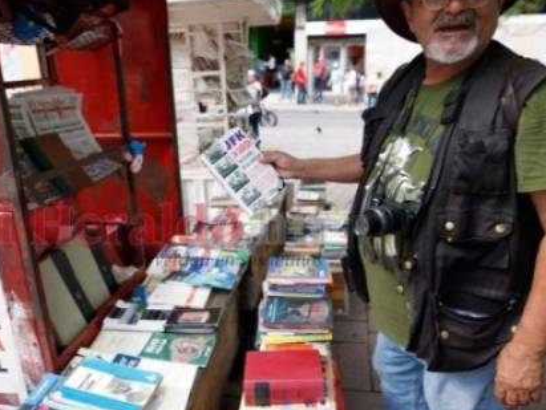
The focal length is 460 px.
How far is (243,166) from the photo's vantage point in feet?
6.71

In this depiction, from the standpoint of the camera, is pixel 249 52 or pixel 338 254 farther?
pixel 249 52

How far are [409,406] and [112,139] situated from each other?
2352 millimetres

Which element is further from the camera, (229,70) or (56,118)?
(229,70)

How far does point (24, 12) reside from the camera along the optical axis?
1676 millimetres

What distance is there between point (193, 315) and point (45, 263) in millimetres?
700

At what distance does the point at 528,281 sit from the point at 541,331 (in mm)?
158

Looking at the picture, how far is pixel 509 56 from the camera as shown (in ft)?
4.59

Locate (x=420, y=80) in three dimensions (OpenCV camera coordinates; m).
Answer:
(0.52, -0.44, 1.64)

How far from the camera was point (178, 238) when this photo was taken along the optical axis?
9.82ft

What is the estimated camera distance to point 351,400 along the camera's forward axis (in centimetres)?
265

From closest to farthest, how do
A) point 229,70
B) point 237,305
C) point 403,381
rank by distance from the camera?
point 403,381 → point 237,305 → point 229,70

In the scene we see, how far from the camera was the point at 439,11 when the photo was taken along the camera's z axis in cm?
140

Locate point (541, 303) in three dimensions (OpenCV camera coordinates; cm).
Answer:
(72, 26, 130)

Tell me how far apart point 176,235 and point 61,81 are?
127 cm

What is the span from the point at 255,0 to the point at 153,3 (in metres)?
1.26

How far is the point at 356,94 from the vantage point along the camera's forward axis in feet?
69.0

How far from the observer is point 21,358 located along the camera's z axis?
5.59 ft

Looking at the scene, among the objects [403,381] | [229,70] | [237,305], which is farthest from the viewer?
[229,70]

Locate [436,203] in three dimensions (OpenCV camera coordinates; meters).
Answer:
(0.48, -0.01, 1.38)

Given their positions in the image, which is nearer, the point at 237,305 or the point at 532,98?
the point at 532,98

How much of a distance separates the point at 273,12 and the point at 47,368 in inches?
168

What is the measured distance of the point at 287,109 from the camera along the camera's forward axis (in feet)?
63.0
